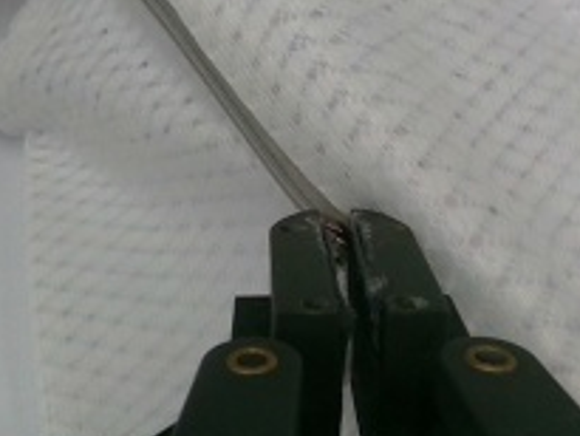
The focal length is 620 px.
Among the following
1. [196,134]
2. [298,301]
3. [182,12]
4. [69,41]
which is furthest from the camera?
[69,41]

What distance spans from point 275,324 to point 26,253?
11.8 cm

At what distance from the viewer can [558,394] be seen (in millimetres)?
64

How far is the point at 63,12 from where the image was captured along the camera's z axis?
165 millimetres

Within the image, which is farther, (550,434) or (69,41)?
(69,41)

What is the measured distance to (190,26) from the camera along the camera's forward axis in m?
0.119

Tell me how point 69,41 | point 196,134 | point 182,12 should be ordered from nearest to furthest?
point 182,12 < point 196,134 < point 69,41

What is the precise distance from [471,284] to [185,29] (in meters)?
0.075

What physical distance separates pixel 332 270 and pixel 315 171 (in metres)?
0.030

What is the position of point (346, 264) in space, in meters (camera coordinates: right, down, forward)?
(0.009, 0.008, 0.098)

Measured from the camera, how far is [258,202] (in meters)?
0.133

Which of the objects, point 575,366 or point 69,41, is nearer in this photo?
point 575,366

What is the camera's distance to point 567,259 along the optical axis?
0.350ft

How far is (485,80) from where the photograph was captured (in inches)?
5.56

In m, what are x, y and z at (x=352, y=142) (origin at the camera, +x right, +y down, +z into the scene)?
(0.010, -0.012, 0.104)

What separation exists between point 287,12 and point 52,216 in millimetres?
98

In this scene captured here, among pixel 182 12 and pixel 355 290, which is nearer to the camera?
pixel 355 290

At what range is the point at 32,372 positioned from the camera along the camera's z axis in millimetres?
151

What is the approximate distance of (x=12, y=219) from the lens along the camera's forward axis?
0.178 metres

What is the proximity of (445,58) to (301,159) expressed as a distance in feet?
0.171

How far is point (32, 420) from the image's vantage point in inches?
5.68

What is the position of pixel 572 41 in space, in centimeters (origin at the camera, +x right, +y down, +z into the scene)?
(6.9, -4.3, 15.0)

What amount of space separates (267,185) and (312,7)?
3.7cm
